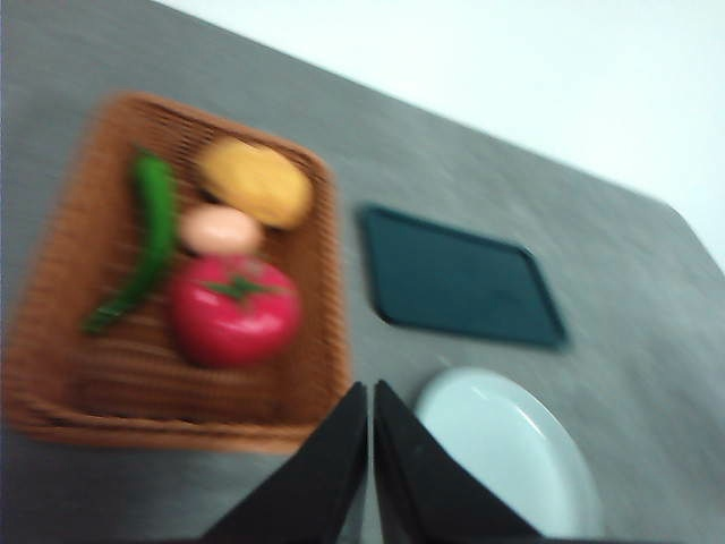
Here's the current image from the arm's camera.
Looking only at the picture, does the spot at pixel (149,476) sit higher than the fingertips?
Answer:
no
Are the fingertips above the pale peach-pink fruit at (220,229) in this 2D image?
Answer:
no
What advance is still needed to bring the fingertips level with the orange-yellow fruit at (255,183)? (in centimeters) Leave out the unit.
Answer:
32.0
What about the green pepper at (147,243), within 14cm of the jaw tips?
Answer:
no
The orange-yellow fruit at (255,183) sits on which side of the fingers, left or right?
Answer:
left
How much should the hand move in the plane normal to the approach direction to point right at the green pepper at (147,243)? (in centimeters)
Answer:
left by 16.4, down by 4.1
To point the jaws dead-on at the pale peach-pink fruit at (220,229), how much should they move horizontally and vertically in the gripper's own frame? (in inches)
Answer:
left by 4.7, down by 1.5
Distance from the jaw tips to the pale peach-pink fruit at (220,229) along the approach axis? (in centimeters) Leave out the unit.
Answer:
28.3
